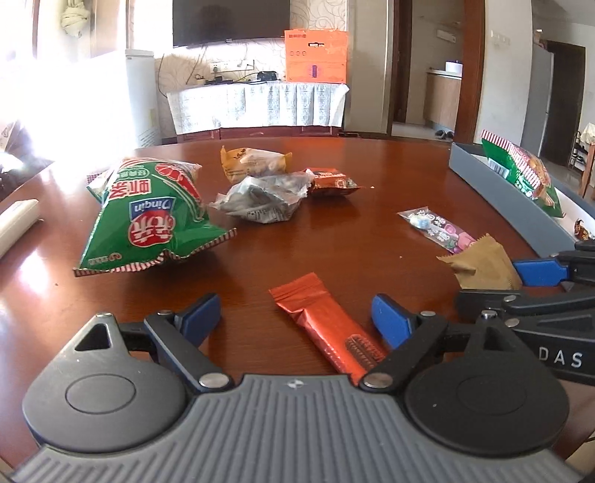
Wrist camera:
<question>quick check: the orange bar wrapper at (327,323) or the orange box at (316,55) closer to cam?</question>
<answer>The orange bar wrapper.</answer>
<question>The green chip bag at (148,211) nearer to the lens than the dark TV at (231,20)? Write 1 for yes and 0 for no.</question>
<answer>1</answer>
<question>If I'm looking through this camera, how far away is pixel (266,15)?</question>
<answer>Approx. 164.1 centimeters.</answer>
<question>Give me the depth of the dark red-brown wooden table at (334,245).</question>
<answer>Approx. 22.8 centimeters.</answer>
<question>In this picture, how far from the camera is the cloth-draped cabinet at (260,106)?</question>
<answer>Approx. 176.0 centimeters.</answer>
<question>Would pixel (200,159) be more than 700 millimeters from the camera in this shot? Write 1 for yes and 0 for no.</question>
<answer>0</answer>
